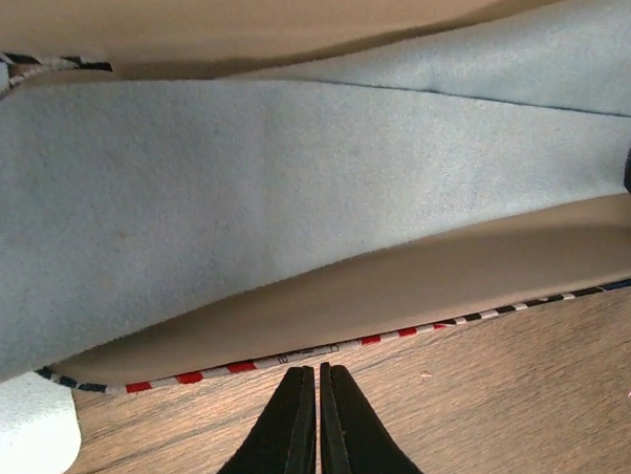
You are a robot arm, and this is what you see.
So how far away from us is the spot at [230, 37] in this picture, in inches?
3.3 in
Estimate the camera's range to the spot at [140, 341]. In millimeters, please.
85 mm
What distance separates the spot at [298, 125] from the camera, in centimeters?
8.5 cm
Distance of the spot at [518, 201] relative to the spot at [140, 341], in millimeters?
95 mm
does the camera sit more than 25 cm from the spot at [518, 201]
no
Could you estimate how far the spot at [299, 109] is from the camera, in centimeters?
8.5 cm
